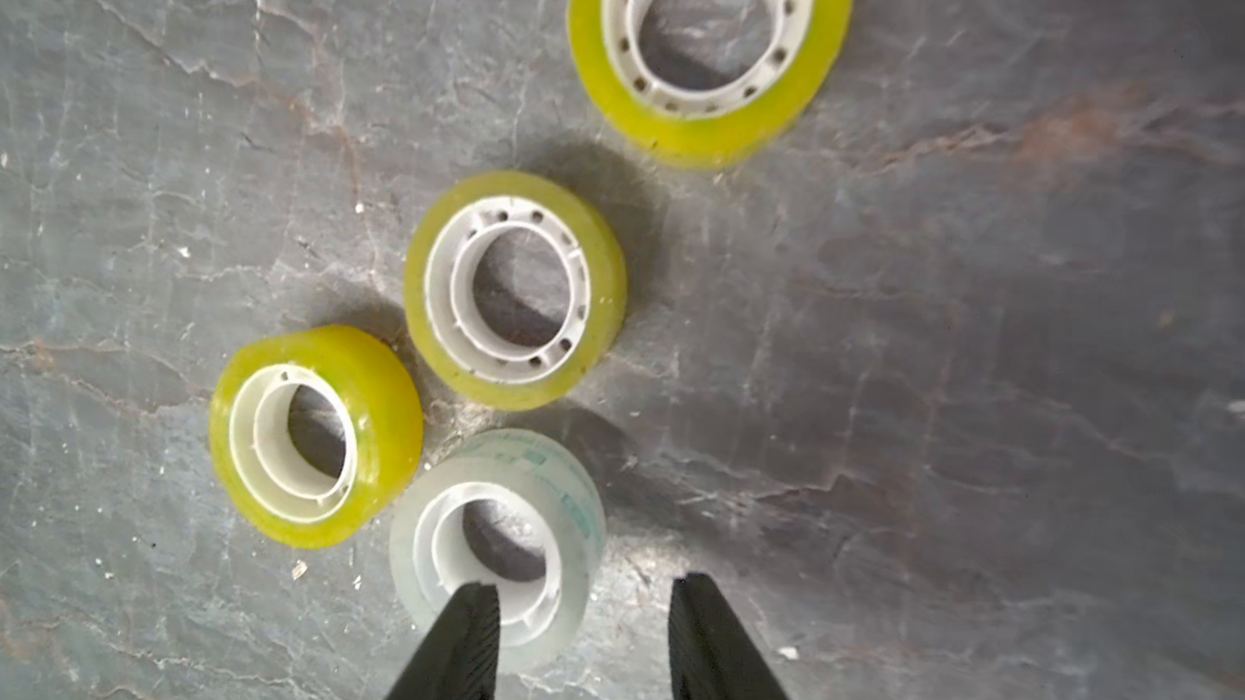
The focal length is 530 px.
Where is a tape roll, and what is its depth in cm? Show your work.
Location: (305, 505)
Edges: (212, 460), (422, 416)
Size in the image = √((422 - 212)² + (460 - 416)²) = 215 px
Real size ≈ 5.2 cm
Depth = focal length × real size / size in the image = 530 × 5.2 / 215 = 12.8 cm
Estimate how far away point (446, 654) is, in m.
0.074
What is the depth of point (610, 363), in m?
0.121
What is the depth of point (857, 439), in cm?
11.1
